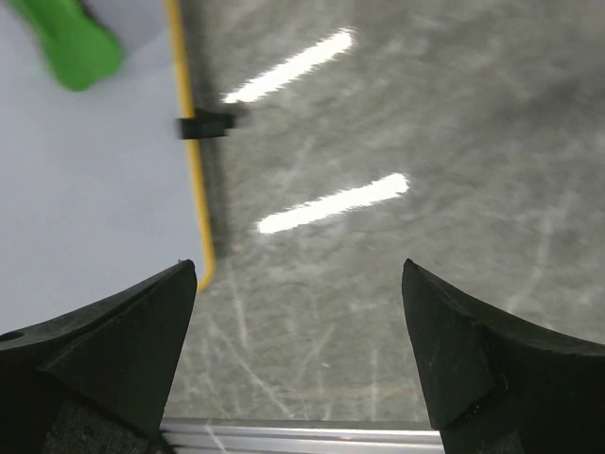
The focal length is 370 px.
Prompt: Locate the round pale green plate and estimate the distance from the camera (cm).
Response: I can't see the round pale green plate here.

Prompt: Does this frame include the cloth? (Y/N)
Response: N

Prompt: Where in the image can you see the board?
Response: (85, 180)

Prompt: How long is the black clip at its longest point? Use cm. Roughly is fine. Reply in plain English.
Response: It's about 4 cm long.

